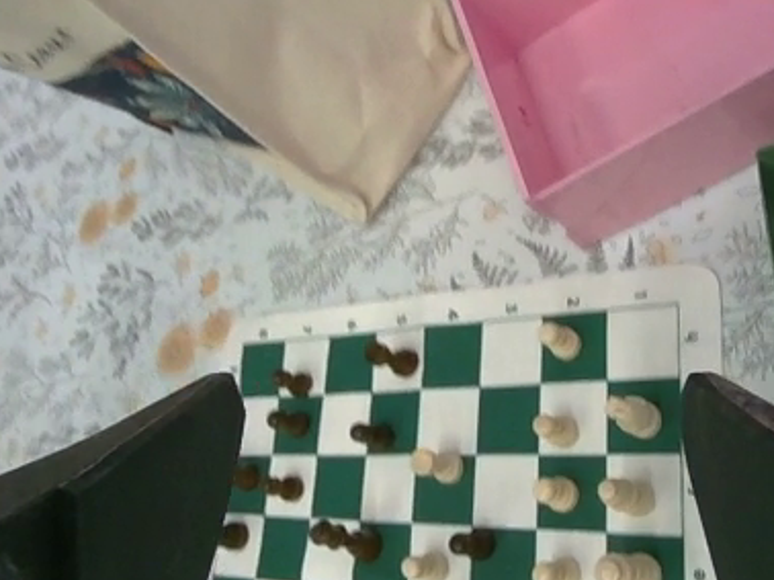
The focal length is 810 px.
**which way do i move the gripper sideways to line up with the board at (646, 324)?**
Right

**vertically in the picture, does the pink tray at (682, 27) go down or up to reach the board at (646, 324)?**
Down

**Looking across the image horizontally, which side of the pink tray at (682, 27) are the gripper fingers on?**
Left

